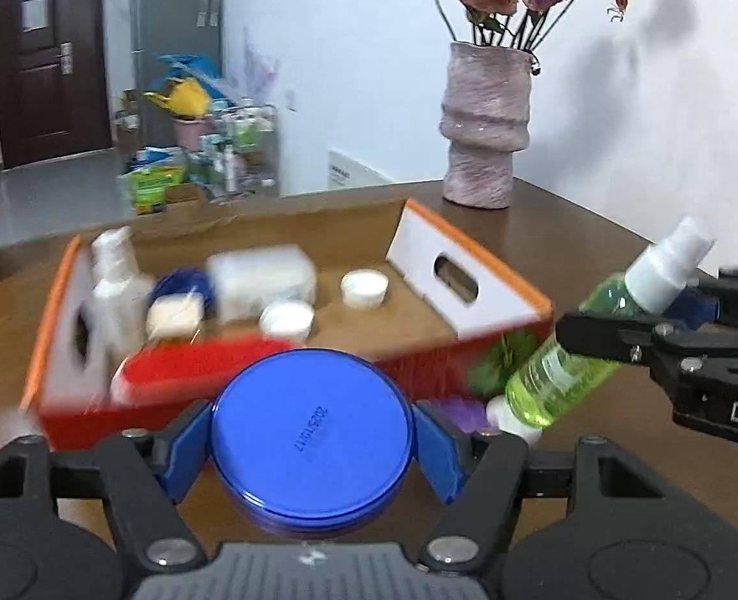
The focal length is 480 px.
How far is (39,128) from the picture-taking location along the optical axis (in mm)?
3449

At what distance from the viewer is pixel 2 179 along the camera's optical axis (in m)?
3.209

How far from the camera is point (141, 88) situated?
2.466m

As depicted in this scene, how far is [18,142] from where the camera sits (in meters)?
3.384

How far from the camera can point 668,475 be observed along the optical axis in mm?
264

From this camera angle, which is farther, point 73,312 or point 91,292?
point 91,292

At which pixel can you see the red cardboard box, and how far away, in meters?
[85,416], 0.200 meters

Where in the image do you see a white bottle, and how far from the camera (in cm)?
(117, 287), 30.7 cm

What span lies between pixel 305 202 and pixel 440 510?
0.495 m

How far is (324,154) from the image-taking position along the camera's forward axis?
5.384 ft

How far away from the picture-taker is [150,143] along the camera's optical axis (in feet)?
9.003

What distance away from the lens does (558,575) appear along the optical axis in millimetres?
52

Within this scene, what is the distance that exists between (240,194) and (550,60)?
161.6 cm

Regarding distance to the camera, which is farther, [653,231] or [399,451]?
[653,231]

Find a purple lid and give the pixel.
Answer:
(458, 413)

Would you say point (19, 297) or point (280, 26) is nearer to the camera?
point (19, 297)

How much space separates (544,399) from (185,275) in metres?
0.297

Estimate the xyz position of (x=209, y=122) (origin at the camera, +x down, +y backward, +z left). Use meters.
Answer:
(-0.845, -2.087, 0.742)

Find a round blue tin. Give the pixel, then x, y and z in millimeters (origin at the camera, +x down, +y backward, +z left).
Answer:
(310, 435), at (36, -122, 15)

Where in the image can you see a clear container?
(262, 281)

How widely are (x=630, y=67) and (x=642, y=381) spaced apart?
0.506m

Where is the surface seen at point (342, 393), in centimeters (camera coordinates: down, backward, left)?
(2.6, -13.3, 0.7)
